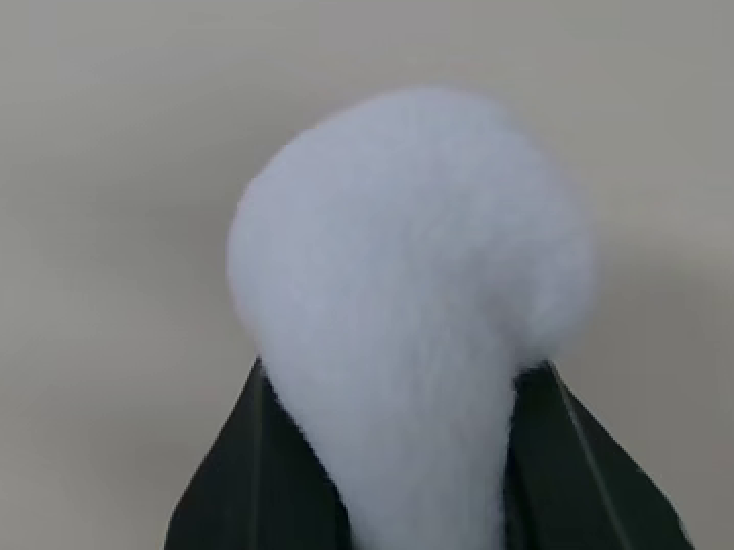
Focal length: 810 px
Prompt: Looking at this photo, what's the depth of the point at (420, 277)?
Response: 6.5 centimetres.

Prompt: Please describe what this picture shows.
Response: A soft, fuzzy object with a rounded end is seen up close between two gripper fingers, against a plain, blurred background.

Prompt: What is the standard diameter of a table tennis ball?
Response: 40 millimetres

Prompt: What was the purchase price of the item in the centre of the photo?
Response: The photo cannot show this.

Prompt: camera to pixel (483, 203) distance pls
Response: 6.9 centimetres.

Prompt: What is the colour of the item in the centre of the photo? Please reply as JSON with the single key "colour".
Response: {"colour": "white"}

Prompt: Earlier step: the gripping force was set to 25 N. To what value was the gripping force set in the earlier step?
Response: The gripping force was set to 25 N.

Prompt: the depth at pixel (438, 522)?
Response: 6.2 centimetres.

